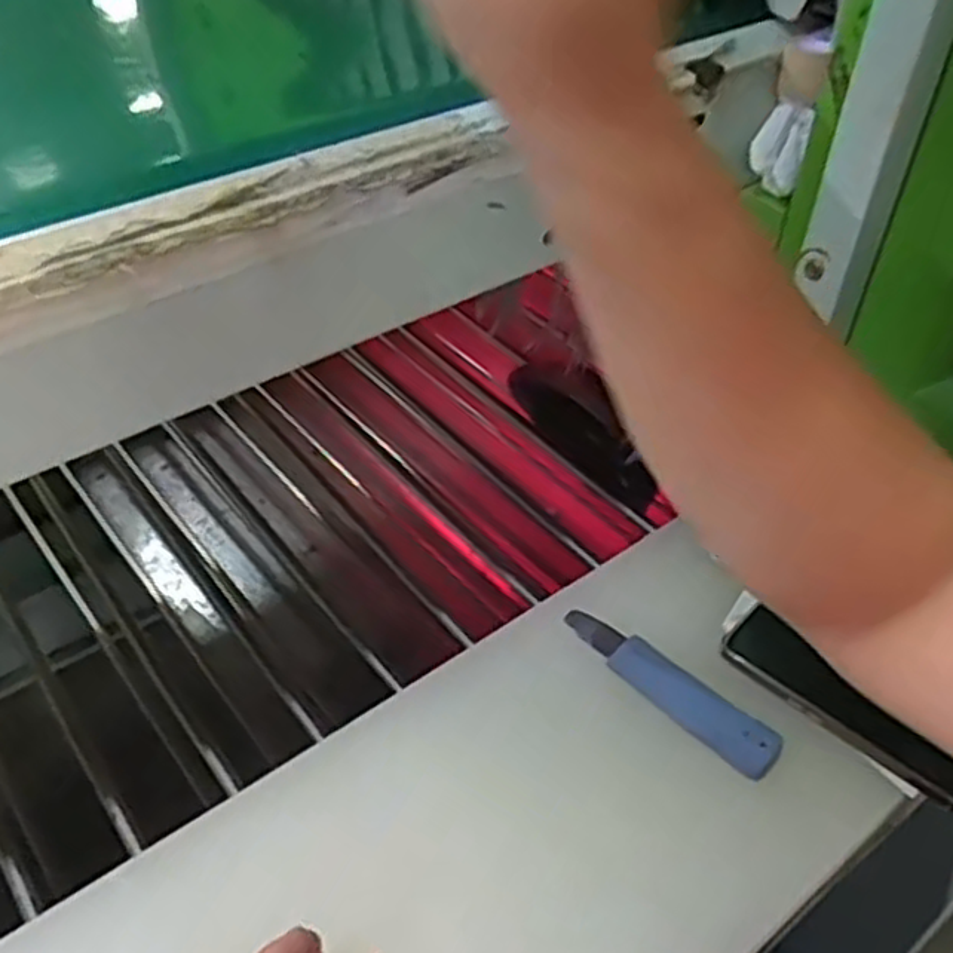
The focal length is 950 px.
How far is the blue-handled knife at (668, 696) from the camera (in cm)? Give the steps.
Edges: (565, 618), (775, 764)
Actual size parallel to the image plane ~ 16.0 cm
Apparent size = sqrt((775 - 565)**2 + (764 - 618)**2) = 256 px
Distance = focal length * actual size / apparent size = 950 * 16.0 / 256 = 59.4 cm
